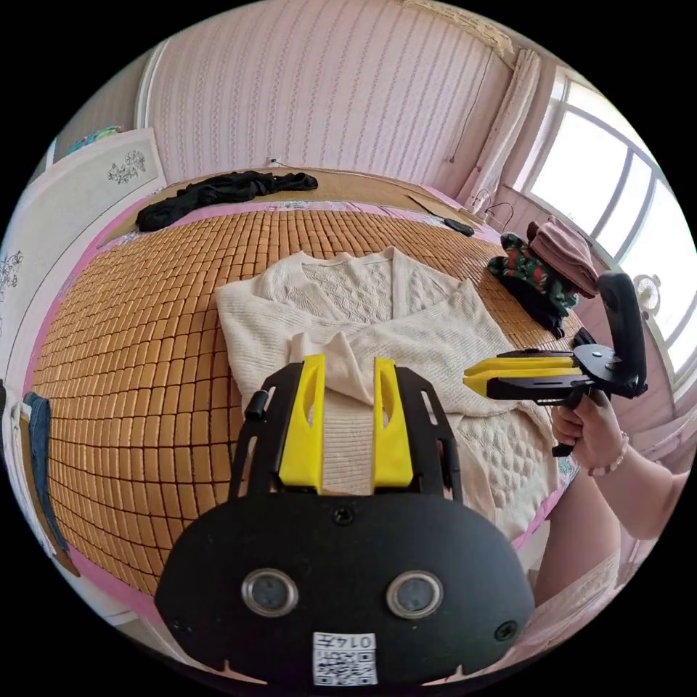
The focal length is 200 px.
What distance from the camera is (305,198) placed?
64.4 centimetres

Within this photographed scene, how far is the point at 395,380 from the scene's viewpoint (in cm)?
10.2

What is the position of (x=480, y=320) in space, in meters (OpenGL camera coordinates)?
(0.276, 0.074, -0.382)

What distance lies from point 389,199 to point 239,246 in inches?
31.63

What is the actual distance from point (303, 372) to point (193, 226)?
696 mm

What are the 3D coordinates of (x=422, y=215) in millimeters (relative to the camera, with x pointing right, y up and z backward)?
(328, 636, -767)

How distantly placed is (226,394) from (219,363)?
47mm

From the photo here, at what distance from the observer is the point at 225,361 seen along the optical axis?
240 mm

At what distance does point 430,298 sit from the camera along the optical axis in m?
0.40

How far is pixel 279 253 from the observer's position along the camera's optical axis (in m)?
0.40

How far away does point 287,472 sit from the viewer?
0.201ft

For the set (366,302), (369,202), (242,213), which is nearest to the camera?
(366,302)

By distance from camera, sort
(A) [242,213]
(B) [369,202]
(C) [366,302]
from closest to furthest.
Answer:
(C) [366,302], (A) [242,213], (B) [369,202]

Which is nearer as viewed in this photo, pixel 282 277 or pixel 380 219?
pixel 282 277

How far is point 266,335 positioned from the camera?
0.26m

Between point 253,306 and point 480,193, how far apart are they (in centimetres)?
215.2

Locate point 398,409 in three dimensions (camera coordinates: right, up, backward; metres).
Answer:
(0.021, -0.023, -0.086)

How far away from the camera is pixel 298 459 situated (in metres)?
0.07

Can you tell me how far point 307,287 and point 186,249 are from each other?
36.7 cm

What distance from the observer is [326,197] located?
686mm

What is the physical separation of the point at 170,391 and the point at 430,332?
1.310 feet

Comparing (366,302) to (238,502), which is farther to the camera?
(366,302)
